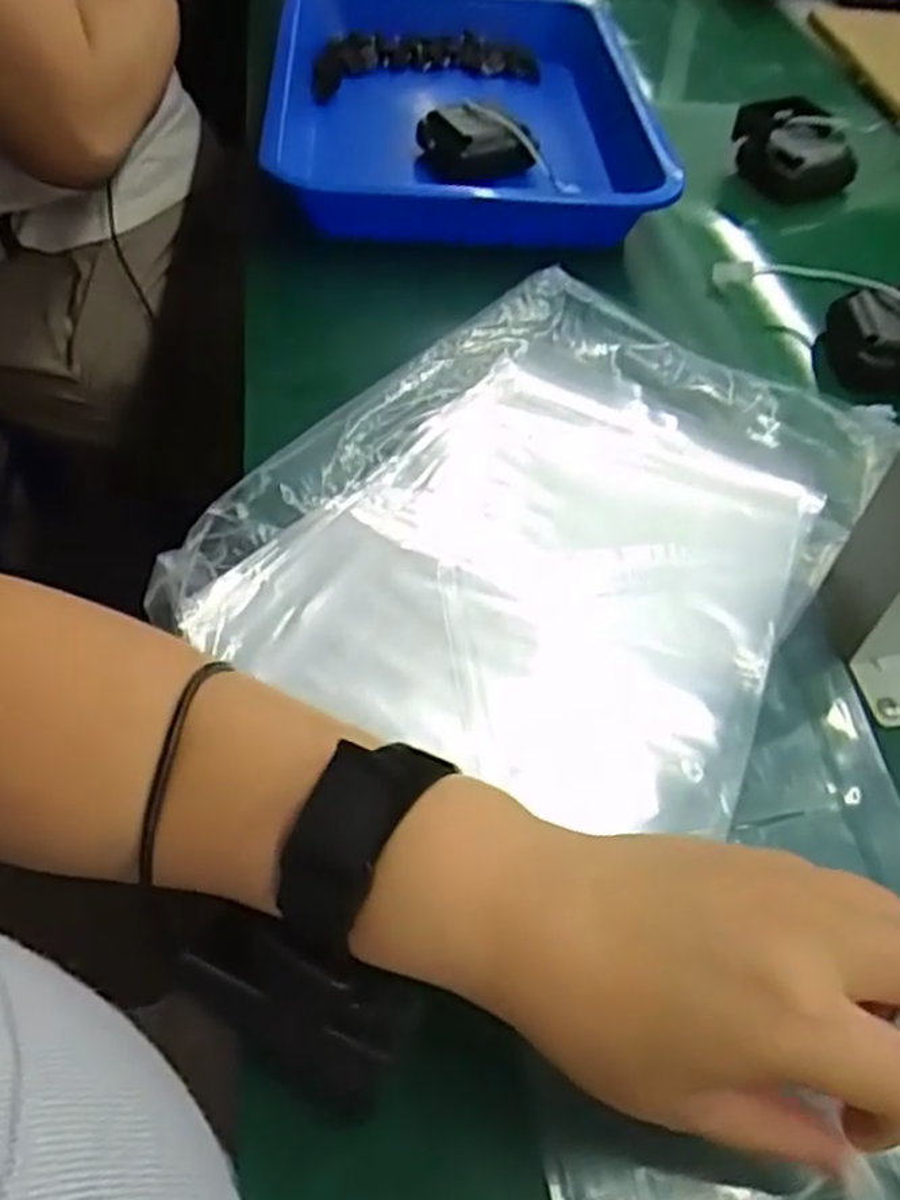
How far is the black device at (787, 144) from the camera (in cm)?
72.9
